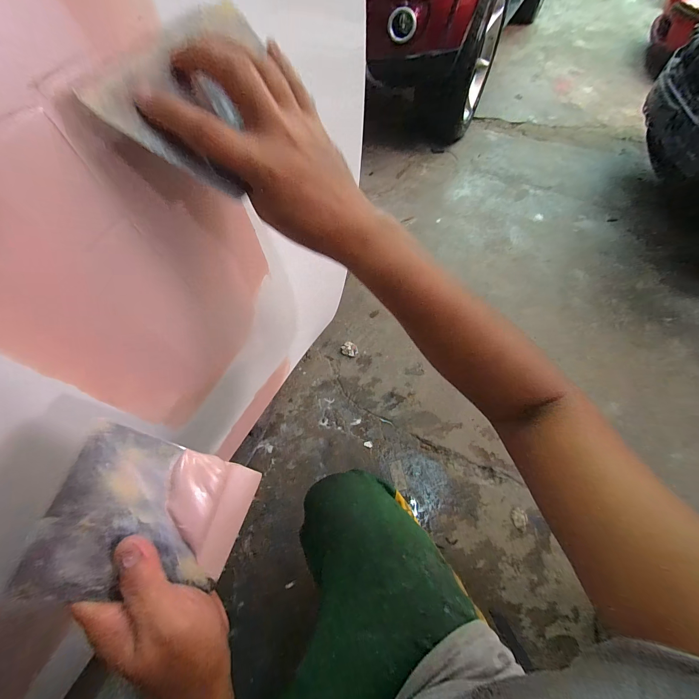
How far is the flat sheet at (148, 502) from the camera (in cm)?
22.7
